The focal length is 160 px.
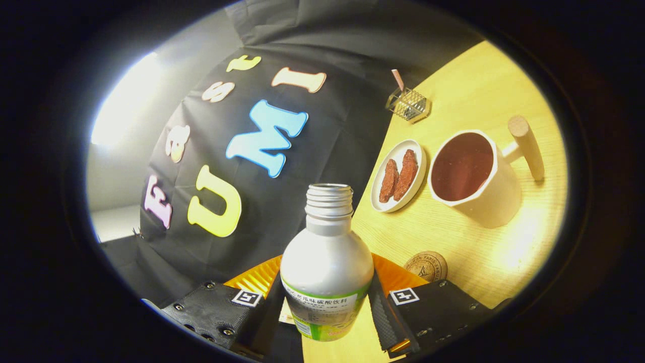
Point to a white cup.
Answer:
[476, 176]

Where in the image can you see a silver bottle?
(326, 257)

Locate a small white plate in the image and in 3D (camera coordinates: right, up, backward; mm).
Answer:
[399, 175], at (170, 33, -370)

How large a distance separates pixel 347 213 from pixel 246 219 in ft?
2.088

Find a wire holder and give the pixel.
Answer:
[408,103]

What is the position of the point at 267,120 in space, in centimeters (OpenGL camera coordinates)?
(-26.3, 33.3, -62.8)

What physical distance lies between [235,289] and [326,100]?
78.4cm

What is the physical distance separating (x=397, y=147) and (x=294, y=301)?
18.63 inches

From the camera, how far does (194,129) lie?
59.6 cm

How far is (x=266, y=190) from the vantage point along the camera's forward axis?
622 mm

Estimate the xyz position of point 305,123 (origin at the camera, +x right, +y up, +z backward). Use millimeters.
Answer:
(-96, 308, -641)

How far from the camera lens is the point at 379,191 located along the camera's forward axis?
441 mm

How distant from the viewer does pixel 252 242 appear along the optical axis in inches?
24.11

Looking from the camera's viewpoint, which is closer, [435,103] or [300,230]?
[435,103]

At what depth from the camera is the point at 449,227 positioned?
18.2cm

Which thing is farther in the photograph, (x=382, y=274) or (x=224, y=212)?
(x=224, y=212)

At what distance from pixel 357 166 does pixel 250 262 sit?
0.671 m

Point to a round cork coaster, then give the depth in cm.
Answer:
(427,266), 17.7 cm

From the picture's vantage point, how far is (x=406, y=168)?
0.350m

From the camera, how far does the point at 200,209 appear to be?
0.591 meters

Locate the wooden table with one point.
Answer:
(484,91)

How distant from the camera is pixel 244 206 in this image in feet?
2.008
